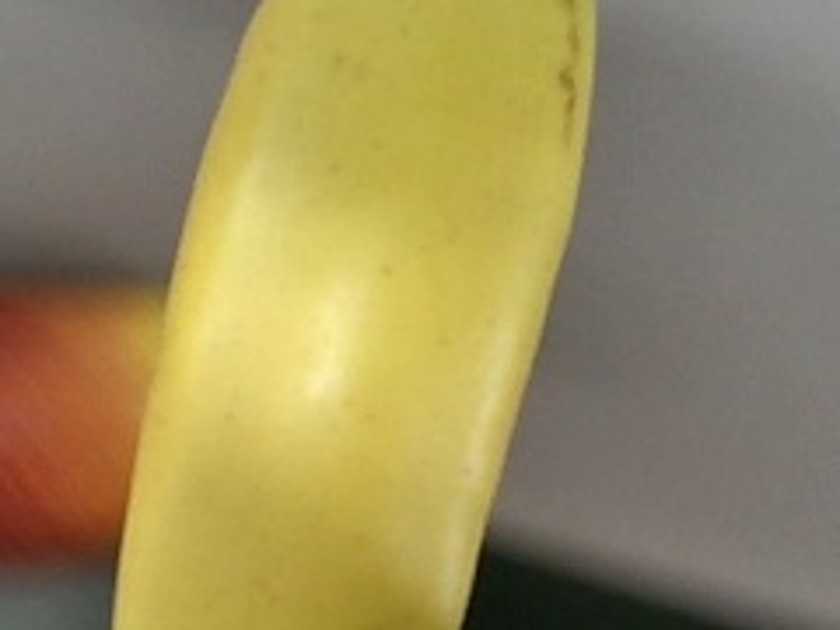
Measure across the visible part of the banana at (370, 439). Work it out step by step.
Actual span ≈ 3.2 cm
Endpoints: (152, 394), (501, 466)
Apparent span = √((501 - 152)² + (466 - 394)²) = 356 px
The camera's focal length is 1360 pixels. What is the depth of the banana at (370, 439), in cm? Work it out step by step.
Depth = focal length × actual span / apparent span = 1360 × 3.2 / 356 = 12.2 cm
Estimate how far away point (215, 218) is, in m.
0.119
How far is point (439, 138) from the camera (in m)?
0.115
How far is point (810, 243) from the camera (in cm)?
32.7
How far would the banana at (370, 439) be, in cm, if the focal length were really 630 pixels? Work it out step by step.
Depth = focal length × actual span / apparent span = 630 × 3.2 / 356 = 5.7 cm
